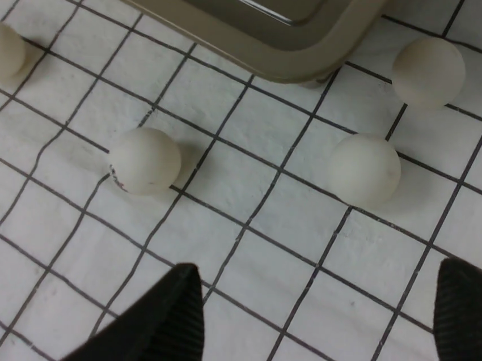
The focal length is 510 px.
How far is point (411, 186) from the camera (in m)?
0.29
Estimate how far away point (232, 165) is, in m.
0.31
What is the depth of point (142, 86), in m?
0.34
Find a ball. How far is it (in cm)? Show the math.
Position in the image: (428, 67)
Opposite edges: (392, 73), (465, 73)
Size in the image = 465 − 392 = 73 px
Physical size ≈ 4.0 cm
Depth = focal length × physical size / size in the image = 510 × 4.0 / 73 = 27.9 cm
